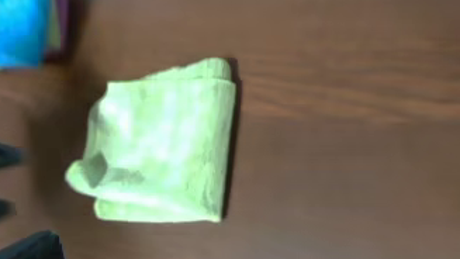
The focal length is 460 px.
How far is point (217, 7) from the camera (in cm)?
54.4
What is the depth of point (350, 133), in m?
0.435
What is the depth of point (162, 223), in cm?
45.1
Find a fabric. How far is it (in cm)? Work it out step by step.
Location: (149, 169)
Opposite edges: (141, 220), (158, 74)
Span in the image = sqrt((158 - 141)^2 + (220 - 74)^2) = 147 px
Real span: about 15.7 cm
Distance from the camera = focal length * real span / span in the image = 460 * 15.7 / 147 = 49.1 cm
